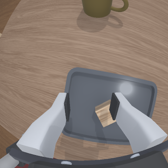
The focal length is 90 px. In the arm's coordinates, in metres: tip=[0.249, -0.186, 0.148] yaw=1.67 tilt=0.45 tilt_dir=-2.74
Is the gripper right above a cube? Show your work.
Cube: at (104, 113)
Where the gripper would land: (92, 94)
Error right in the image ≈ 0.020 m
Error up in the image ≈ -0.028 m
Image right, in the arm's axes = (cos(yaw), sin(yaw)) = (cos(1.67), sin(1.67)) = (-0.099, 0.995)
Image up, in the arm's axes = (-sin(yaw), cos(yaw)) = (-0.995, -0.099)
Move = error right × image right + error up × image up = 0.020 × (-0.099, 0.995) + (-0.028) × (-0.995, -0.099) = (0.026, 0.023) m
Goal = tip + move = (0.249, -0.186) + (0.026, 0.023) = (0.275, -0.163) m
Length of the move = √(0.026² + 0.023²) = 0.035 m
Lined up (within 0.02 m)? 0.035 ≥ 0.02, so no
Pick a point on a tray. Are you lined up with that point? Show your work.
Tray: at (98, 93)
Where the gripper would land: (92, 94)
Error right in the image ≈ 0.011 m
Error up in the image ≈ 0.002 m
Image right, in the arm's axes = (cos(yaw), sin(yaw)) = (cos(1.67), sin(1.67)) = (-0.099, 0.995)
Image up, in the arm's axes = (-sin(yaw), cos(yaw)) = (-0.995, -0.099)
Move = error right × image right + error up × image up = 0.011 × (-0.099, 0.995) + 0.002 × (-0.995, -0.099) = (-0.003, 0.011) m
Goal = tip + move = (0.249, -0.186) + (-0.003, 0.011) = (0.246, -0.175) m
Length of the move = √((-0.003)² + 0.011²) = 0.011 m
Lined up (within 0.02 m)? 0.011 < 0.02, so yes
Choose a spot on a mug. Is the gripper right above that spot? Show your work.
Mug: at (101, 6)
Where the gripper would land: (92, 94)
Error right in the image ≈ 0.023 m
Error up in the image ≈ 0.178 m
Image right, in the arm's axes = (cos(yaw), sin(yaw)) = (cos(1.67), sin(1.67)) = (-0.099, 0.995)
Image up, in the arm's axes = (-sin(yaw), cos(yaw)) = (-0.995, -0.099)
Move = error right × image right + error up × image up = 0.023 × (-0.099, 0.995) + 0.178 × (-0.995, -0.099) = (-0.179, 0.005) m
Goal = tip + move = (0.249, -0.186) + (-0.179, 0.005) = (0.070, -0.181) m
Length of the move = √((-0.179)² + 0.005²) = 0.179 m
Lined up (within 0.02 m)? 0.179 ≥ 0.02, so no
